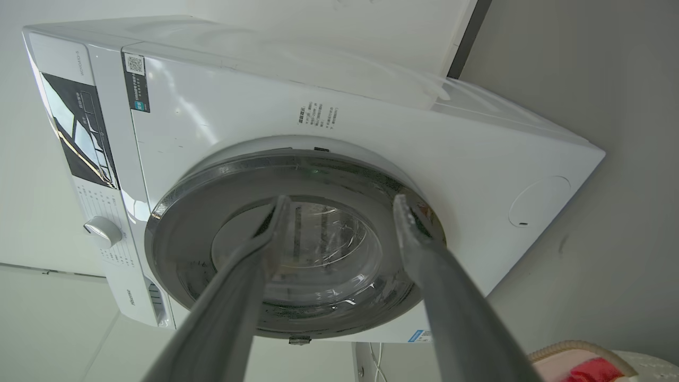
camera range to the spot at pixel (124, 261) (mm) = 473
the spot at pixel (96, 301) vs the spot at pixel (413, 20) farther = spot at pixel (96, 301)
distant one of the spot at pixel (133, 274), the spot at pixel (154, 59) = spot at pixel (133, 274)
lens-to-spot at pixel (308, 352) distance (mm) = 1376
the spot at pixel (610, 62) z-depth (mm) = 447
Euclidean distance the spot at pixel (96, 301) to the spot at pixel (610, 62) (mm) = 2112
